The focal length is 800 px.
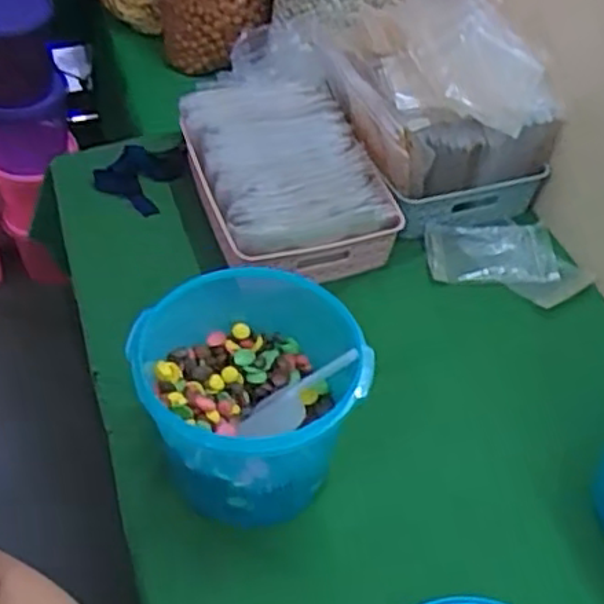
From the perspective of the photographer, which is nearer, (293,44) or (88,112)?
(293,44)

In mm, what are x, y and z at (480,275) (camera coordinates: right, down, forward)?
(233, -34, 1047)

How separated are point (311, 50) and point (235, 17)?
0.346 metres

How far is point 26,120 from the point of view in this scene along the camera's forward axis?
1.735 metres

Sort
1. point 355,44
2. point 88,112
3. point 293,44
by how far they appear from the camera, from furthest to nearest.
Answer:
point 88,112
point 293,44
point 355,44

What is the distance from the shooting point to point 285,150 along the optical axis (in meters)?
1.054

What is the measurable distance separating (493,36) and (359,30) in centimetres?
17.9

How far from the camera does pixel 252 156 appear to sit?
1.046 m

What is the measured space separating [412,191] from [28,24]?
93.9 centimetres

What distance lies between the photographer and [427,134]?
1007 millimetres

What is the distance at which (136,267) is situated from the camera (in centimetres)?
112.3

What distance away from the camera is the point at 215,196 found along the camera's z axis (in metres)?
1.011

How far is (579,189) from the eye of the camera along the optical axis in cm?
108.1

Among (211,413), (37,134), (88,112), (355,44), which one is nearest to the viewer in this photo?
(211,413)

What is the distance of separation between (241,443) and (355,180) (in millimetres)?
486

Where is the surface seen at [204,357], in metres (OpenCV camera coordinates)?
(-0.102, 0.057, 0.827)

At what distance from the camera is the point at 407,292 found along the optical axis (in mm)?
1048

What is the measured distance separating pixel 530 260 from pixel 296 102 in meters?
0.387

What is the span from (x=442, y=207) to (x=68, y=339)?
1.027 meters

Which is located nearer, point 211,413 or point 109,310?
point 211,413

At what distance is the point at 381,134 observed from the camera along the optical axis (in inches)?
40.58

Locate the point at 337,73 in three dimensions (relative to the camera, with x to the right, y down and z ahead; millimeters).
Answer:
(49, -316, 1117)

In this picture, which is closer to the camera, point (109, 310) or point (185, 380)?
point (185, 380)
